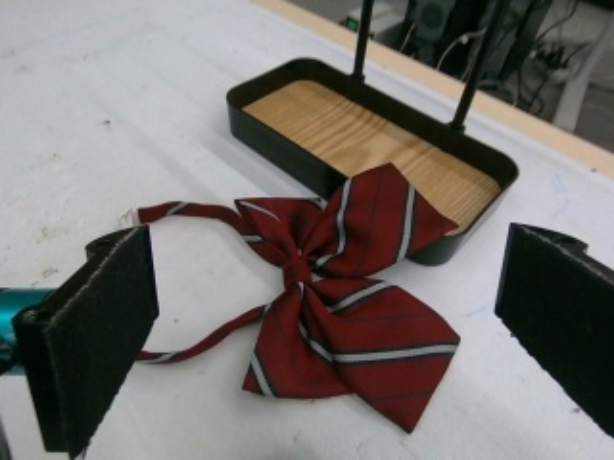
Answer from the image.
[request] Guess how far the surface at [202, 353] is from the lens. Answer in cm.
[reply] Roughly 20.9cm
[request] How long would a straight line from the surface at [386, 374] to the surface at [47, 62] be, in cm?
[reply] Roughly 40.5cm
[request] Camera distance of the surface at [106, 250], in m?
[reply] Roughly 0.080m
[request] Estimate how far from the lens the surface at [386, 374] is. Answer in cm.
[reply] Roughly 20.3cm
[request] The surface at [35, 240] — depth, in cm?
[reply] Roughly 24.5cm
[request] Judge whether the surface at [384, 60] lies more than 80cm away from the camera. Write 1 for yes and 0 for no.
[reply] 0
